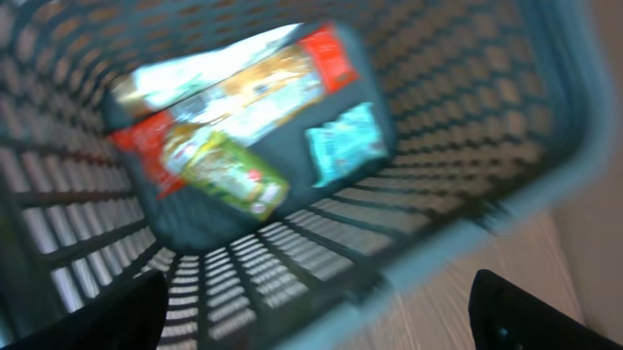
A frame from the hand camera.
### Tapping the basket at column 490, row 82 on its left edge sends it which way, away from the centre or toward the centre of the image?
away from the centre

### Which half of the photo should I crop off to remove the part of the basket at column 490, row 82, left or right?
right

